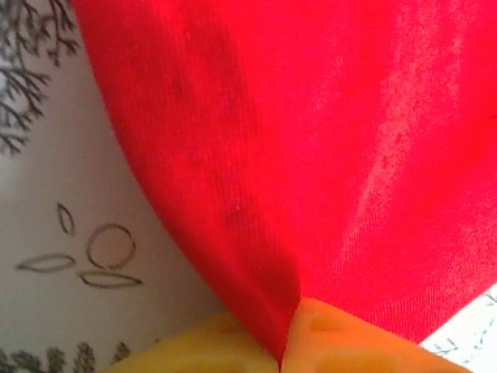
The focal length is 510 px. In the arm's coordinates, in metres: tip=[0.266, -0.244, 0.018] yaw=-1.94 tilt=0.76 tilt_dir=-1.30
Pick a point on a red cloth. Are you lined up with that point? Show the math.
Red cloth: at (375, 70)
Where the gripper would land if lowered vertically: (268, 319)
Gap right in the picture ≈ 0.026 m
Gap up in the picture ≈ 0.049 m
Picture right, in the arm's axes = (cos(yaw), sin(yaw)) = (cos(-1.94), sin(-1.94)) = (-0.361, -0.933)
Picture up, in the arm's axes = (-sin(yaw), cos(yaw)) = (0.933, -0.361)
Move = gap right * picture right + gap up * picture up = 0.026 * (-0.361, -0.933) + 0.049 * (0.933, -0.361) = (0.036, -0.042) m
New position = tip + move = (0.266, -0.244) + (0.036, -0.042) = (0.302, -0.286) m
Length of the move = sqrt(0.036^2 + (-0.042)^2) = 0.055 m
Lined up (within 0.02 m)? 0.055 >= 0.02, so no
